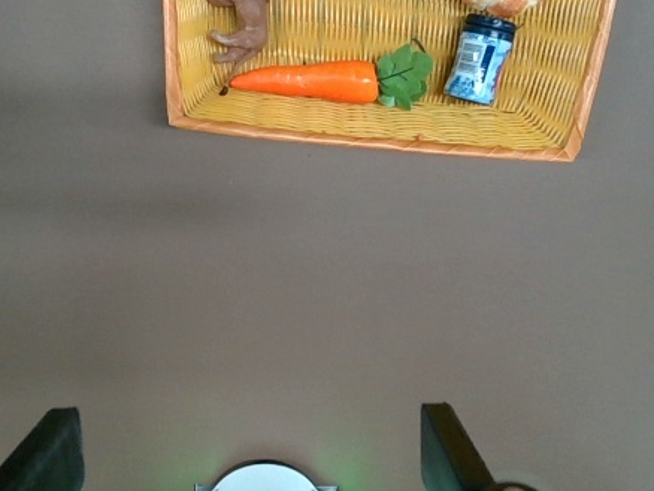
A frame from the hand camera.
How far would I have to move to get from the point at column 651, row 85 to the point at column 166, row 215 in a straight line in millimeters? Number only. 526
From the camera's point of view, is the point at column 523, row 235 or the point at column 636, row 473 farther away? point at column 636, row 473
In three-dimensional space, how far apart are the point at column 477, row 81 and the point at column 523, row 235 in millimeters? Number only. 199
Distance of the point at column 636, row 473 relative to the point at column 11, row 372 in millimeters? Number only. 805
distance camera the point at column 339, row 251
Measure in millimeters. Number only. 644
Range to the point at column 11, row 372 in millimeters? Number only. 664
